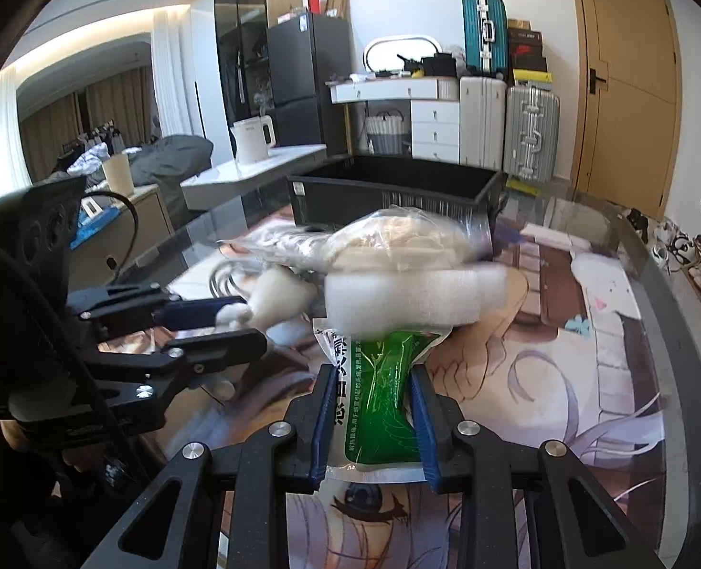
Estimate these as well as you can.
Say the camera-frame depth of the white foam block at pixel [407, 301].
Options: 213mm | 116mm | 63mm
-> 116mm
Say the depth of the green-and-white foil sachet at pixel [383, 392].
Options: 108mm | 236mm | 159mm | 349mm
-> 108mm
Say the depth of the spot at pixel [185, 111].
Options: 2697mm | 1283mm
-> 2697mm
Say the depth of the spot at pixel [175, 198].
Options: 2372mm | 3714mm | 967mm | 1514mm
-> 1514mm
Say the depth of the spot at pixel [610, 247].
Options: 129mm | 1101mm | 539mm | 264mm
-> 264mm
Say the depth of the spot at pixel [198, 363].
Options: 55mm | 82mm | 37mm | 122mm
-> 122mm
